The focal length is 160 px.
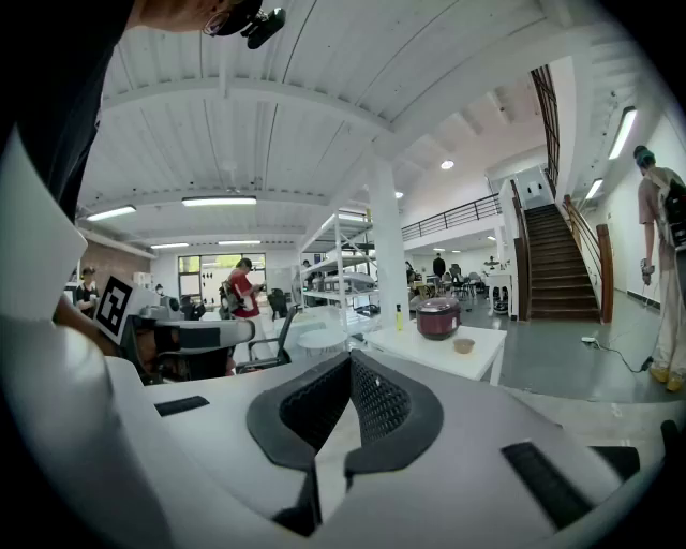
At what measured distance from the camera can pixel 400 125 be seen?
1330 mm

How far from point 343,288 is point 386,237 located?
70.1cm

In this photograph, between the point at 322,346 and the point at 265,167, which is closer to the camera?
the point at 322,346

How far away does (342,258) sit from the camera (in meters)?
1.752

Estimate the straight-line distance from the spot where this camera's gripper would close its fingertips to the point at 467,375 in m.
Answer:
0.702

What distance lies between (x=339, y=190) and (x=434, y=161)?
660.6 cm

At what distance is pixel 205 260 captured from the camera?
461.6 cm

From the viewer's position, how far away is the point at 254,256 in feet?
17.621

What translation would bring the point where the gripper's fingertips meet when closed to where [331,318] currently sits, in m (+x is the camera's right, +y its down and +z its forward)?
(-0.274, 0.633, 2.224)

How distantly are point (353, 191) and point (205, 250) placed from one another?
5704 mm

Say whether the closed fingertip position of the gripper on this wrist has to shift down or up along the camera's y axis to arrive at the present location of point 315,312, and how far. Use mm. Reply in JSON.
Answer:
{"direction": "down", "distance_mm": 679}

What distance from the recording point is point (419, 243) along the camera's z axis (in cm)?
757.0

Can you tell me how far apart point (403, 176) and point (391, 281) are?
7356 mm

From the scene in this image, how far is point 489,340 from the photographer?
724mm

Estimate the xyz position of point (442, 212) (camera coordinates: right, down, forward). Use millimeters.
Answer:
(4183, -2744, 6603)

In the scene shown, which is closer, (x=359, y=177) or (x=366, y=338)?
(x=366, y=338)

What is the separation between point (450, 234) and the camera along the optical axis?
20.586 ft

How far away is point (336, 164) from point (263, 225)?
9.854 ft

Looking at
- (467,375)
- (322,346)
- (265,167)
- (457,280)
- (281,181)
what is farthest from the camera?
(457,280)

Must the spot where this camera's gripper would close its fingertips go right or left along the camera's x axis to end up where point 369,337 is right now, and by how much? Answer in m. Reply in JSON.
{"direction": "right", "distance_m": 0.140}

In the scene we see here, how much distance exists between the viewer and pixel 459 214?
5.897 m

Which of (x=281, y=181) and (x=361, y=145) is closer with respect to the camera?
(x=361, y=145)

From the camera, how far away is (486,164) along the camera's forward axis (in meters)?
4.666

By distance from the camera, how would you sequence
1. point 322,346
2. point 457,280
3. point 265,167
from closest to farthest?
1. point 322,346
2. point 265,167
3. point 457,280

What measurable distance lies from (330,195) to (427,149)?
5675mm

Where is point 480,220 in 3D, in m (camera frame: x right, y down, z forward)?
(5.075, -2.046, 5.164)

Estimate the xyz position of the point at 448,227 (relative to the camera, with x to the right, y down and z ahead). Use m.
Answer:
(4.288, -1.968, 6.347)
